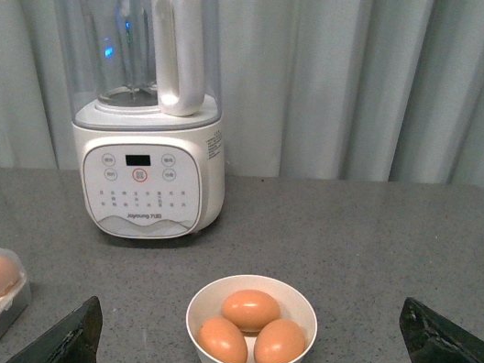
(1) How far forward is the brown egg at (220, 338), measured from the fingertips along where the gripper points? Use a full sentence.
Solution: The axial distance from the jaws to the brown egg at (220, 338) is 151 mm.
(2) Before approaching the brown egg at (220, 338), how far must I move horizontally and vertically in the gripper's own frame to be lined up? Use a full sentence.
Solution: In the tool frame, pointing the fingers straight at the brown egg at (220, 338) calls for a shift of 3 mm to the left and 177 mm down.
